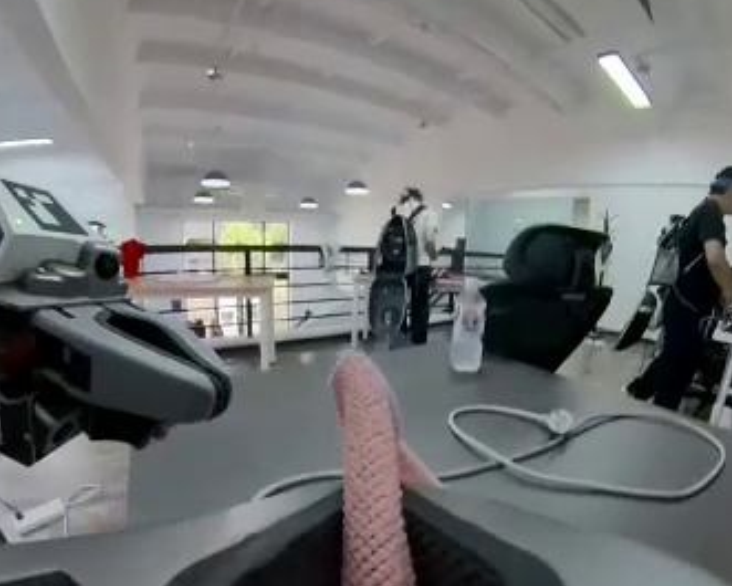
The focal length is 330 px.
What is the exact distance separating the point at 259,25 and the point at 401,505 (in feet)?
13.983

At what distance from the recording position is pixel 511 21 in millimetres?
2824

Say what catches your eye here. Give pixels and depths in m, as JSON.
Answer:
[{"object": "cloth", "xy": [372, 509], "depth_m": 0.079}]

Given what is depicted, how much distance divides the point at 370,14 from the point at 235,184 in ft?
11.490

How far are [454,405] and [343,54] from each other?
4443 millimetres

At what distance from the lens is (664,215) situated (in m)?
3.662

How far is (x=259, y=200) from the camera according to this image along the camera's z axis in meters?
5.586

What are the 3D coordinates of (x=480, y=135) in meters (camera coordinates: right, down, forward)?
(2.005, -2.795, 5.418)

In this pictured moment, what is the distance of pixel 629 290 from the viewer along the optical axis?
4.117m

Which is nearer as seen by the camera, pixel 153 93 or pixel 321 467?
pixel 321 467

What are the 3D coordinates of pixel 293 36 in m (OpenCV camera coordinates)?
(-0.816, -2.851, 3.170)

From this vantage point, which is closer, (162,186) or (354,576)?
(354,576)

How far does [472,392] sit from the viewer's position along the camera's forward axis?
1.980 ft

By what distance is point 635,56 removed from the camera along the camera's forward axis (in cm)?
237.3

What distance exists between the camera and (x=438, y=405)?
544mm

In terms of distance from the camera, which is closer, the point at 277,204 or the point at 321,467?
the point at 321,467

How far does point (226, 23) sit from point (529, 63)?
11.765 feet

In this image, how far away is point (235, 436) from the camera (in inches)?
16.52
